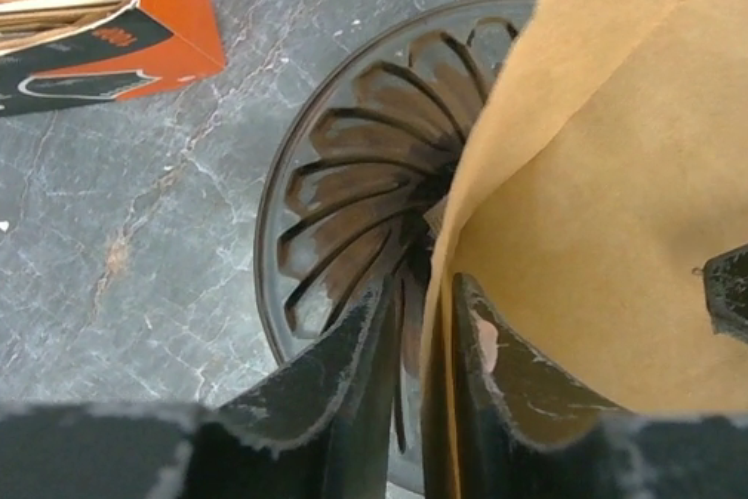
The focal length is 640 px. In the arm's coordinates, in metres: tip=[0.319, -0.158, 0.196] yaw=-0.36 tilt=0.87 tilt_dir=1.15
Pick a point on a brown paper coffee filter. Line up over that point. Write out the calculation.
Brown paper coffee filter: pixel (670, 139)
Spot straight below the gripper: (414, 276)
Gap right in the image ≈ 0.062 m
Gap up in the image ≈ 0.035 m
Image right, in the arm's axes = (cos(yaw), sin(yaw)) = (cos(-0.36), sin(-0.36)) = (0.936, -0.352)
Image up, in the arm's axes = (-sin(yaw), cos(yaw)) = (0.352, 0.936)
Move = gap right × image right + gap up × image up = 0.062 × (0.936, -0.352) + 0.035 × (0.352, 0.936) = (0.070, 0.011) m
Goal = tip + move = (0.319, -0.158) + (0.070, 0.011) = (0.389, -0.147) m
Length of the move = √(0.070² + 0.011²) = 0.071 m
Lined up to begin with (within 0.02 m)? 0.071 ≥ 0.02, so no
